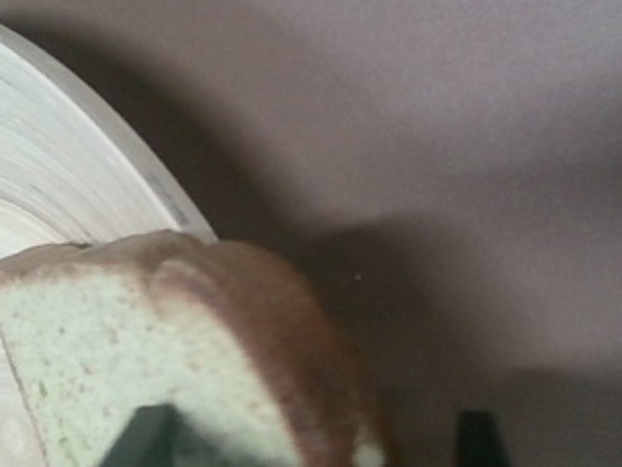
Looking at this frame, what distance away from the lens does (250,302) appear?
15.1 cm

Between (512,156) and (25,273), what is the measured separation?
0.122 m

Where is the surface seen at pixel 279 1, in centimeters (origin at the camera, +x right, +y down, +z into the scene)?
(-0.8, -5.8, 19.6)

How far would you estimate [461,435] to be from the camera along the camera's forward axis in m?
0.151

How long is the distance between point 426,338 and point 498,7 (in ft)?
0.267

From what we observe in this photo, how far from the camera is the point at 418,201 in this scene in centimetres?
18.8

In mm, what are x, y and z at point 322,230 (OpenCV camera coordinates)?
(3, -1, 205)

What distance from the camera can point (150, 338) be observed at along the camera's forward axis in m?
0.165

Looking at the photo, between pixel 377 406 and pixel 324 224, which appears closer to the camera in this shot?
pixel 377 406

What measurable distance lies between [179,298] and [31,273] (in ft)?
0.203

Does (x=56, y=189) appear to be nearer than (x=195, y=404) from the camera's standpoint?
No

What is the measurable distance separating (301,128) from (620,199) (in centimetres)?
8.1

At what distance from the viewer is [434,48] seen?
0.176m

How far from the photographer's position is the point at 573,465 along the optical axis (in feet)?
0.597

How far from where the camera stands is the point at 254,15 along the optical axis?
0.661ft

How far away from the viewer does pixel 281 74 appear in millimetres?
201

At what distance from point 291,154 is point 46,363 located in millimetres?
82

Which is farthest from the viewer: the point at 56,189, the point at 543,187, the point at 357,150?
the point at 56,189

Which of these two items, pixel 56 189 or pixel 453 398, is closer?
pixel 453 398

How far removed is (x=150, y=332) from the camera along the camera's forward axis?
0.164m

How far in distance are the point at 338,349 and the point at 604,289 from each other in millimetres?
60

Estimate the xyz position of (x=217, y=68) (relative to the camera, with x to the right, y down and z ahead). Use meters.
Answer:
(-0.025, -0.044, 0.212)

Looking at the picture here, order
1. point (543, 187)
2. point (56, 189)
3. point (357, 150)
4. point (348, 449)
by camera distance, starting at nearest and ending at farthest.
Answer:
point (348, 449) → point (543, 187) → point (357, 150) → point (56, 189)
